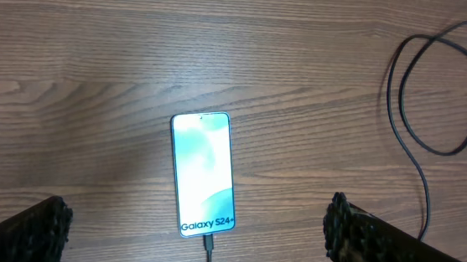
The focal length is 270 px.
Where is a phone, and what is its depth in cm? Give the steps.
Location: (201, 129)
Opposite edges: (200, 114), (206, 233)
Size in pixels = √((206 − 200)² + (233 − 114)²) = 119 px
Real size ≈ 15.6 cm
Distance = focal length × real size ÷ size in pixels = 270 × 15.6 ÷ 119 = 35.4 cm
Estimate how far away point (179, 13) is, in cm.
34.6
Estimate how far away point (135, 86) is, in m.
0.337
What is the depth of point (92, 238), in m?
0.332
